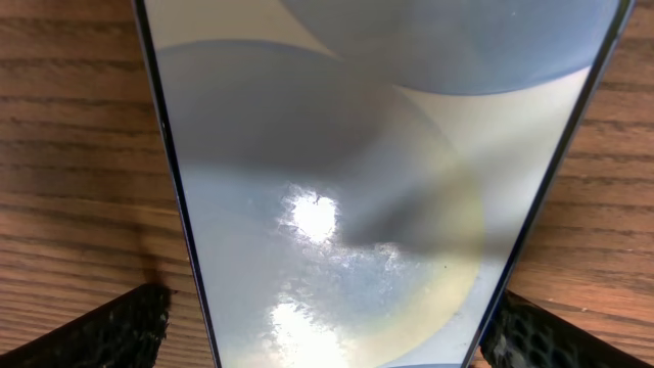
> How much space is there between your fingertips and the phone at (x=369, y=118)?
That's about 56 mm.
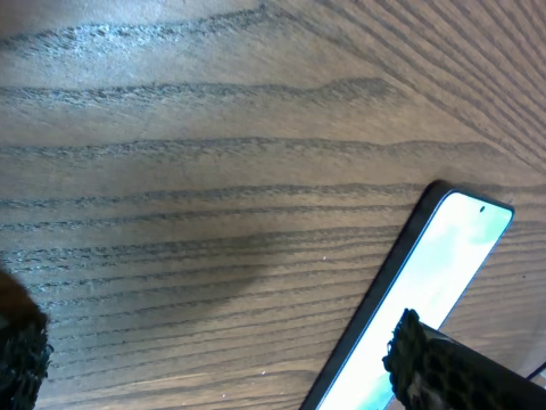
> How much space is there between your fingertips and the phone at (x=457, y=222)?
That's about 129 mm.
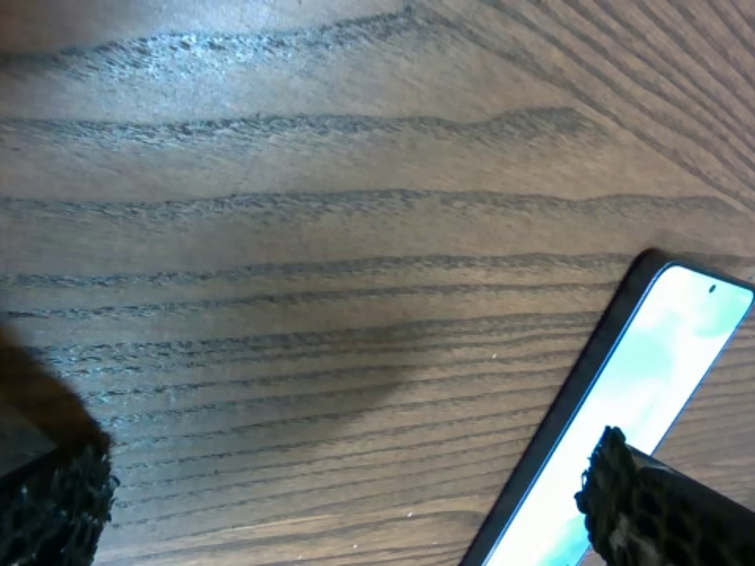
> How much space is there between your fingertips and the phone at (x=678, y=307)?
That's about 129 mm.
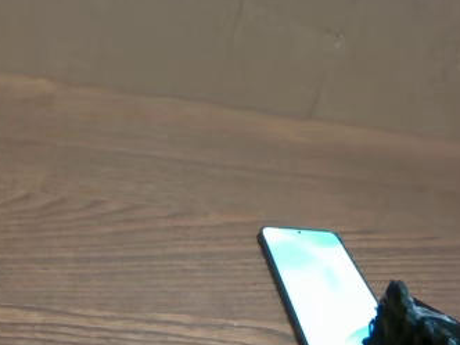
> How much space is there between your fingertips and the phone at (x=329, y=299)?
That's about 279 mm.
